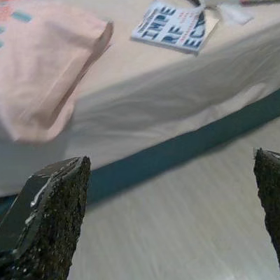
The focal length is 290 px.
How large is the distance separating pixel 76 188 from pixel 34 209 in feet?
0.086

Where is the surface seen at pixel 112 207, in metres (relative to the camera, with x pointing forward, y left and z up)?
(0.886, 0.086, -0.206)

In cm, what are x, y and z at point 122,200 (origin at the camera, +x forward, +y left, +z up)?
(89.6, 5.4, -18.9)

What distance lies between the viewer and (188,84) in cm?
69.1

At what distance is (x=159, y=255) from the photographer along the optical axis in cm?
77.3

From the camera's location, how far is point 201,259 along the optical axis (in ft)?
2.468

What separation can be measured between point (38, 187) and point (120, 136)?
632mm

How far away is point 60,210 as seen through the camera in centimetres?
7.8

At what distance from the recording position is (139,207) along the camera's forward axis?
0.872m

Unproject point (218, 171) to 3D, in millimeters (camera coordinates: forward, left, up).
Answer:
(917, -252, -100)

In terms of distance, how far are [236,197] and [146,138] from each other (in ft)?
1.120

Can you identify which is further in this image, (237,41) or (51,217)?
(237,41)

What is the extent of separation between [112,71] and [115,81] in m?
0.032

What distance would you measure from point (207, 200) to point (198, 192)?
0.036 m

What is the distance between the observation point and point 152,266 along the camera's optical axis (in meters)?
0.757

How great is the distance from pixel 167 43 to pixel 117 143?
0.270 metres

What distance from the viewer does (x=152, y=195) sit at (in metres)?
0.893

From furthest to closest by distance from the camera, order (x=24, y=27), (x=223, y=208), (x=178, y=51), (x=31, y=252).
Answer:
(x=223, y=208) > (x=178, y=51) > (x=24, y=27) > (x=31, y=252)

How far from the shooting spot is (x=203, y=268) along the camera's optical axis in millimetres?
737

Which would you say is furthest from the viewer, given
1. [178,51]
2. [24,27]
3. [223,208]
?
[223,208]

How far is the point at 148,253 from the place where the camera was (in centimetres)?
78.0

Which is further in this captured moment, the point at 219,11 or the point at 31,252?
the point at 219,11
